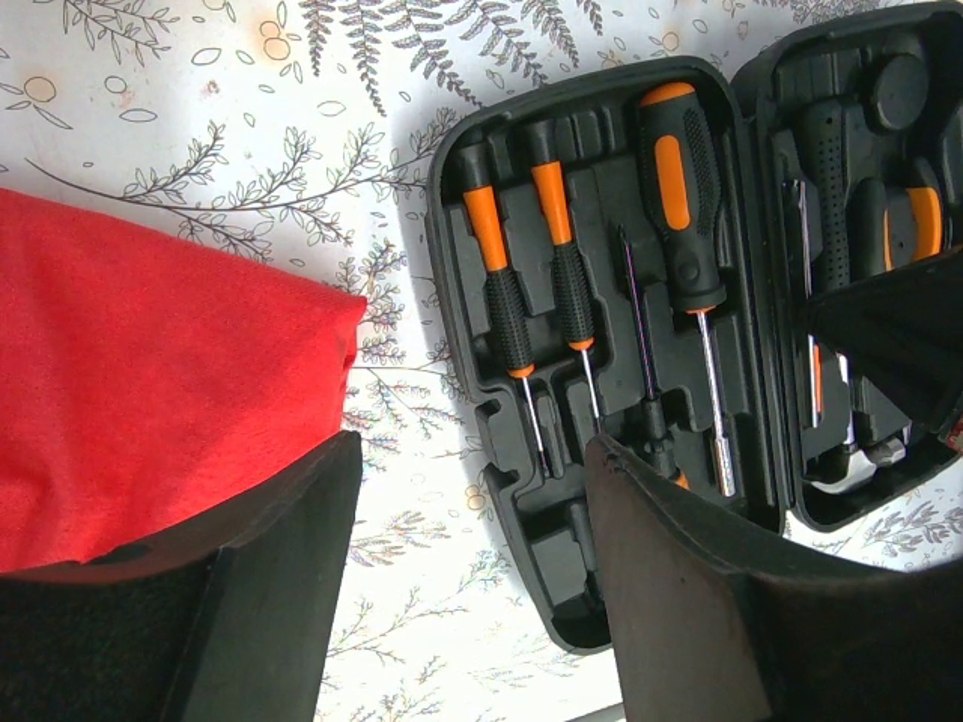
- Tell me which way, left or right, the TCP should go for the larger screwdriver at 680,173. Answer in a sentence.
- With the gripper as reference, the larger screwdriver at 680,173 sits to the right.
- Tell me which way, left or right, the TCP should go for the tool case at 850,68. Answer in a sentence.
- With the gripper as reference, the tool case at 850,68 sits to the right.
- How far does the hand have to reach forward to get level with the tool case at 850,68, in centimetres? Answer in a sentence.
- In the pointing direction, the distance still to close between the jaws and the tool case at 850,68 is 22.4 cm.
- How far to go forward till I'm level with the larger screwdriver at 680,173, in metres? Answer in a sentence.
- Only counting the approach direction, the larger screwdriver at 680,173 is forward of the fingertip plane by 0.136 m.
